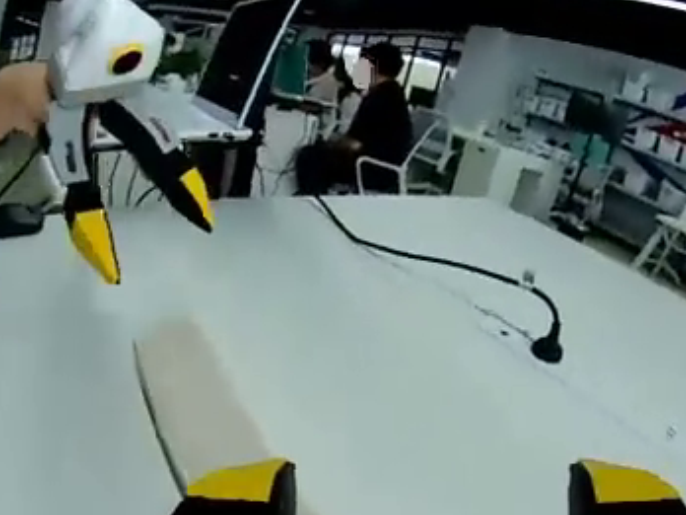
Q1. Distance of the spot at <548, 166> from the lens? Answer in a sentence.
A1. The depth is 3.53 metres.

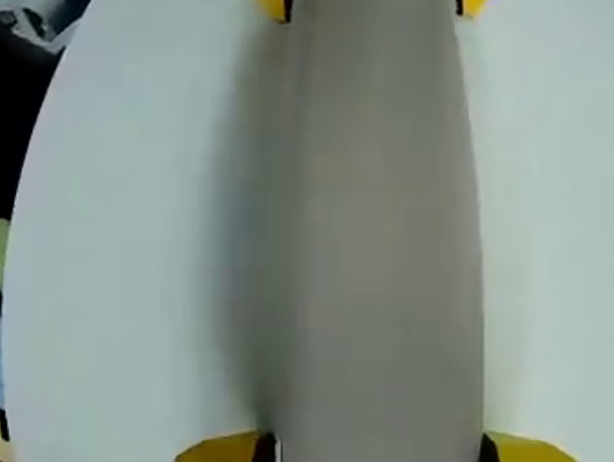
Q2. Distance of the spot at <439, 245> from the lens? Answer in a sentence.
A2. The depth is 0.09 metres.

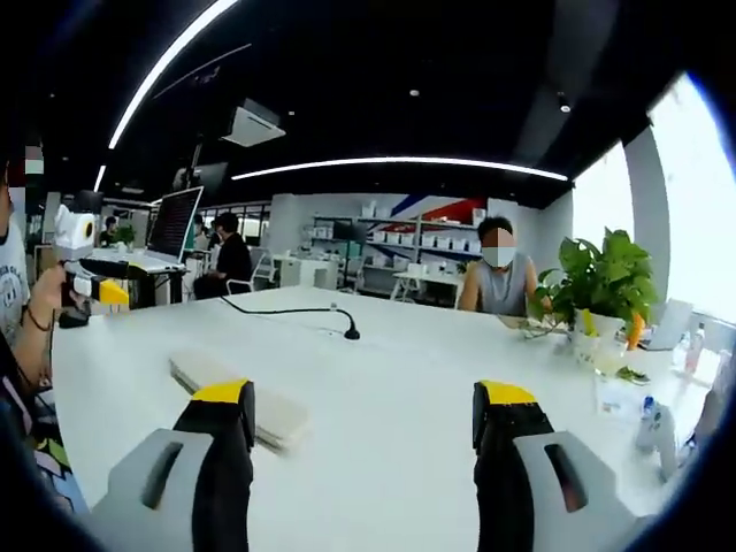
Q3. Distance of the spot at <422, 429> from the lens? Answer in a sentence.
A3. The depth is 0.25 metres.

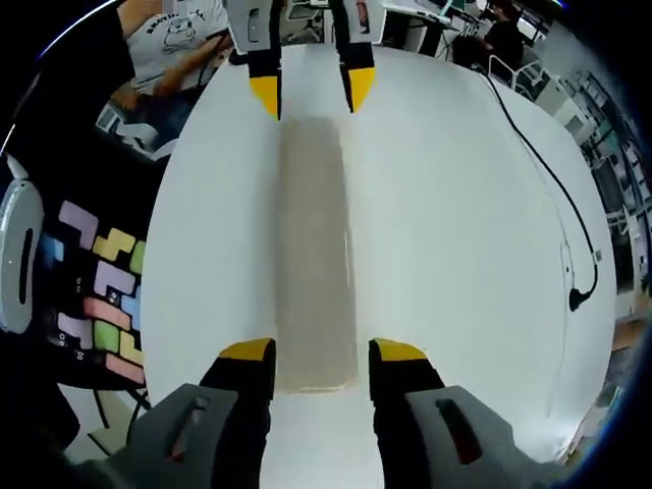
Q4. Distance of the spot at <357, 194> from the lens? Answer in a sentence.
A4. The depth is 0.19 metres.

